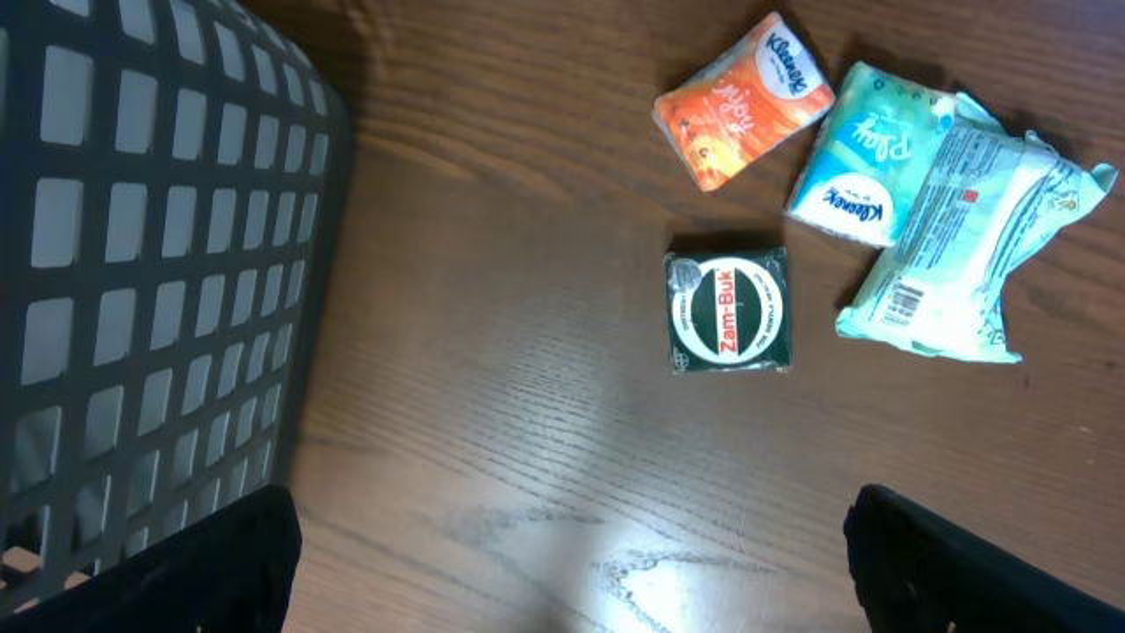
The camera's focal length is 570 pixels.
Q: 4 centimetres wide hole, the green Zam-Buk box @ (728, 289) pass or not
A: nope
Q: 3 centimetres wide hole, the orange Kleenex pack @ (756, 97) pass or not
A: nope
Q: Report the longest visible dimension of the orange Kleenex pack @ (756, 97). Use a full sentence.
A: From one end to the other, the orange Kleenex pack @ (756, 97) is roughly 8 centimetres.
